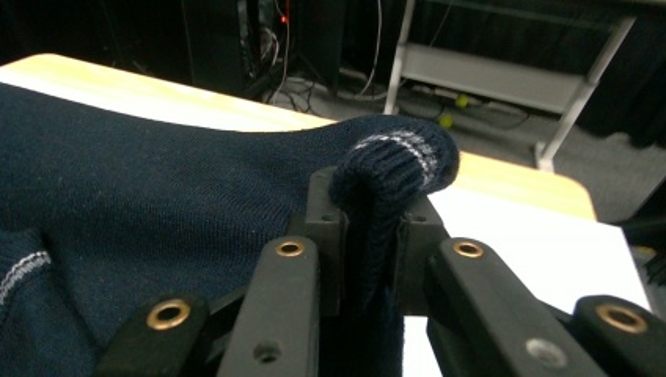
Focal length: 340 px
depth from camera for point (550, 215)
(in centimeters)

30.1 cm

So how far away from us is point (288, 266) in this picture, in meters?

0.068 m

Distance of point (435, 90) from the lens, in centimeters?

191.4 cm

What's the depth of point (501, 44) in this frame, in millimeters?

1467 mm

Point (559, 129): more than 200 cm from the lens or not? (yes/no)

no

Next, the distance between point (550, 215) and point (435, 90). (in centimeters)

175.5 cm

